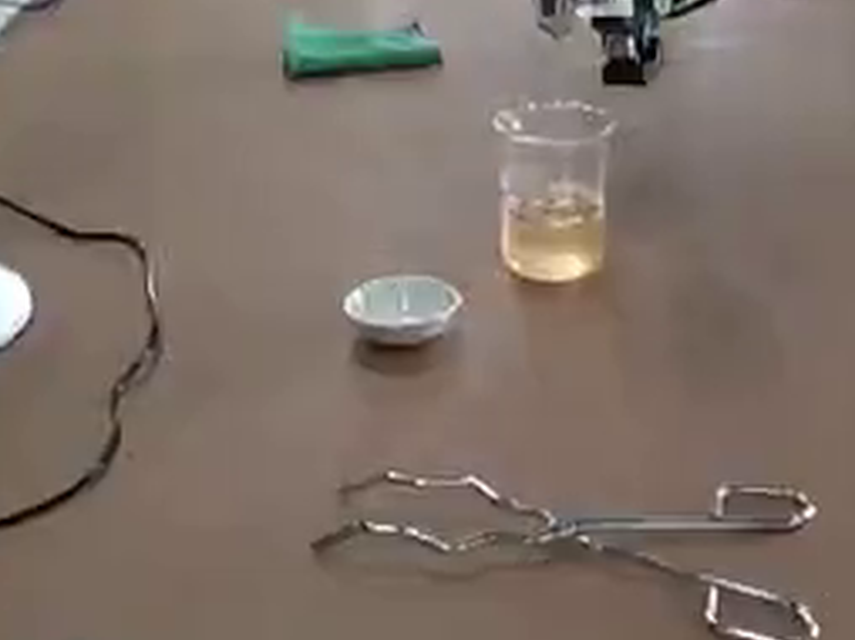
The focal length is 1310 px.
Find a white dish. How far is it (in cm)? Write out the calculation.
Position in the image: (398, 314)
Endpoints: (345, 311), (459, 311)
Size in the image = 459 − 345 = 114 px
True size ≈ 6.7 cm
Depth = focal length × true size ÷ size in the image = 1310 × 6.7 ÷ 114 = 77.0 cm
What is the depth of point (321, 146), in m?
1.047
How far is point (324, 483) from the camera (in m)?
0.649
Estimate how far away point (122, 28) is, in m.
1.340
